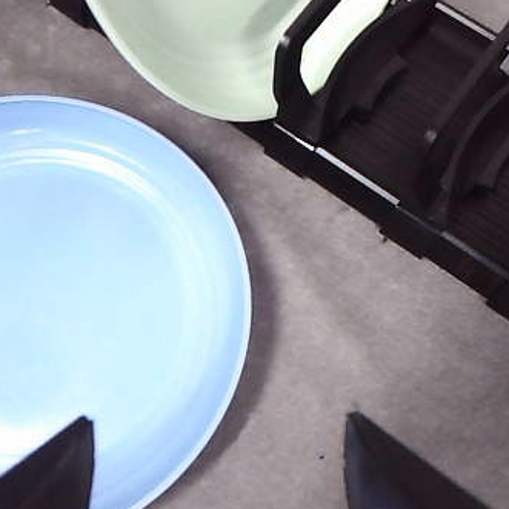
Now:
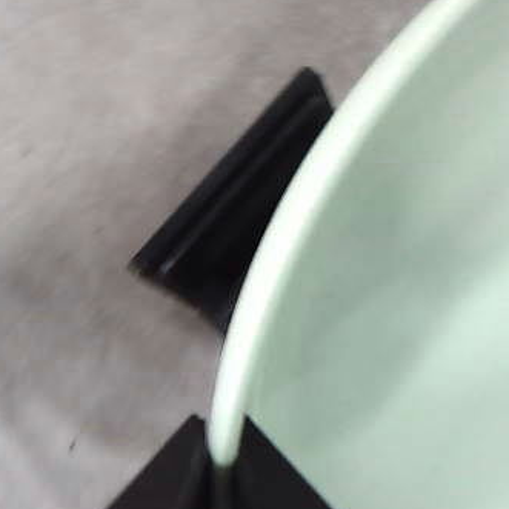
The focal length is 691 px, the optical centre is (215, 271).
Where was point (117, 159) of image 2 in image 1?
out of view
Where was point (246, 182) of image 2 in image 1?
out of view
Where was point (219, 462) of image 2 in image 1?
moved
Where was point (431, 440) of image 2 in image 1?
out of view
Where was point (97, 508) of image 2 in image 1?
out of view
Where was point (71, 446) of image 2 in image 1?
out of view
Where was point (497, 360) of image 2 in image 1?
out of view
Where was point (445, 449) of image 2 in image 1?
out of view
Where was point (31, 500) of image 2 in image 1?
out of view
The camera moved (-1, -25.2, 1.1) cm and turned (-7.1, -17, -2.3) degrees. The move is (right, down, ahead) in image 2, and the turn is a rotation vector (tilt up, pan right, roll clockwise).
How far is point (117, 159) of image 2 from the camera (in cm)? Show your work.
Same point in image 1: out of view, so can't triangulate
Depth ≈ 39.7 cm
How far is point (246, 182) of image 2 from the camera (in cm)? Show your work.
Same point in image 1: out of view, so can't triangulate
Depth ≈ 29.5 cm
